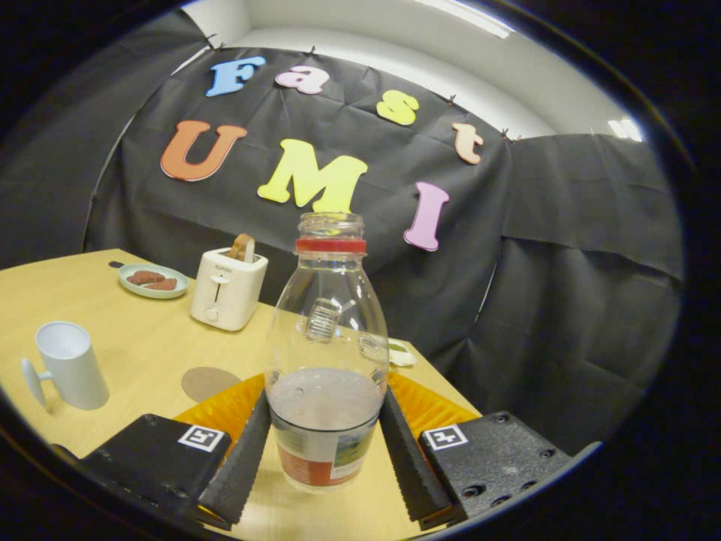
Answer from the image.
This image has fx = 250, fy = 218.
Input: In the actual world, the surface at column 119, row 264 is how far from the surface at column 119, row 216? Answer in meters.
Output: 0.319 m.
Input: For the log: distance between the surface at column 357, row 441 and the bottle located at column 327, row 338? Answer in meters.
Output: 0.070 m.
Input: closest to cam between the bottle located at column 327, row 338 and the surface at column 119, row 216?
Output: The bottle located at column 327, row 338.
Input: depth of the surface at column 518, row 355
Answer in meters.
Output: 0.779 m.
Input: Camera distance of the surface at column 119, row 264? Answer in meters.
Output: 0.503 m.
